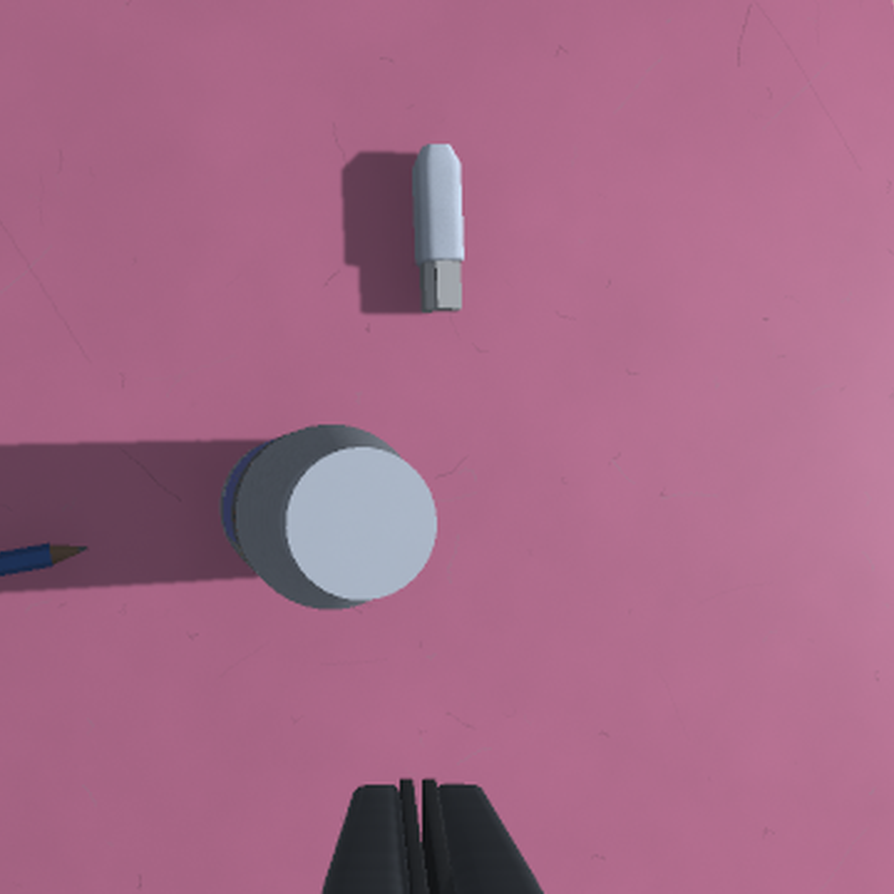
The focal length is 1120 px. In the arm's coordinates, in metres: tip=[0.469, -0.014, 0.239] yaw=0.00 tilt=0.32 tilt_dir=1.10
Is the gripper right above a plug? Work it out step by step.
Plug: at (438, 227)
Spot straight below the gripper: (265, 611)
Error right in the picture ~ 0.054 m
Error up in the picture ~ 0.118 m
Picture right, in the arm's axes = (cos(yaw), sin(yaw)) = (cos(0.00), sin(0.00)) = (1.000, 0.000)
Picture up, in the arm's axes = (-sin(yaw), cos(yaw)) = (0.000, 1.000)
Move = error right * picture right + error up * picture up = 0.054 * (1.000, 0.000) + 0.118 * (0.000, 1.000) = (0.054, 0.118) m
Goal = tip + move = (0.469, -0.014) + (0.054, 0.118) = (0.523, 0.104) m
Length of the move = sqrt(0.054**2 + 0.118**2) = 0.130 m
Lined up (within 0.02 m)? 0.130 >= 0.02, so no
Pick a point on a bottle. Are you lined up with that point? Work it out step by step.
Bottle: at (329, 517)
Spot straight below the gripper: (265, 611)
Error right in the picture ~ 0.002 m
Error up in the picture ~ 0.033 m
Picture right, in the arm's axes = (cos(yaw), sin(yaw)) = (cos(0.00), sin(0.00)) = (1.000, 0.000)
Picture up, in the arm's axes = (-sin(yaw), cos(yaw)) = (0.000, 1.000)
Move = error right * picture right + error up * picture up = 0.002 * (1.000, 0.000) + 0.033 * (0.000, 1.000) = (0.002, 0.033) m
Goal = tip + move = (0.469, -0.014) + (0.002, 0.033) = (0.471, 0.019) m
Length of the move = sqrt(0.002**2 + 0.033**2) = 0.033 m
Lined up (within 0.02 m)? 0.033 >= 0.02, so no
